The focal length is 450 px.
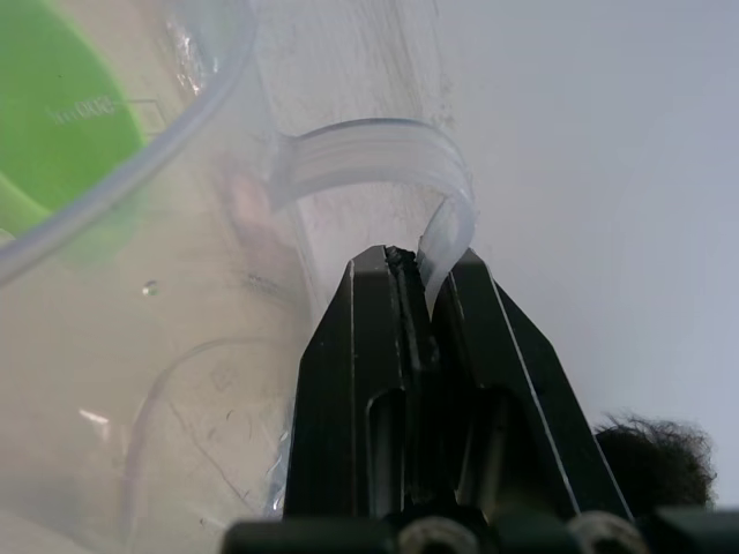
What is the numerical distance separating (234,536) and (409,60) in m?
0.575

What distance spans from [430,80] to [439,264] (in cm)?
54.1

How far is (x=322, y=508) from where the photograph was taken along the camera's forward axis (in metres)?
0.070

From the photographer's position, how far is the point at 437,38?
53.1cm

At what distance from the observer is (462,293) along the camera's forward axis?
0.069 meters

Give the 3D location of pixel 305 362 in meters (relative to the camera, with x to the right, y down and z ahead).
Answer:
(-0.010, 0.013, 0.067)

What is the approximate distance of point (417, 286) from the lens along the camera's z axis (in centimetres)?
7.4

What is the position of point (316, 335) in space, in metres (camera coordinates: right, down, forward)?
(-0.008, 0.009, 0.066)

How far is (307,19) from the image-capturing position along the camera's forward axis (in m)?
0.513

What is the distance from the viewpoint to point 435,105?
0.566 meters

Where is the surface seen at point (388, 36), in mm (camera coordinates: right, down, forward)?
(22, -281, 534)

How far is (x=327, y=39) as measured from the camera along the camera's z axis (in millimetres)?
526

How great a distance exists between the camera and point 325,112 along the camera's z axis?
563 millimetres

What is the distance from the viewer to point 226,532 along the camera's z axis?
5.4cm
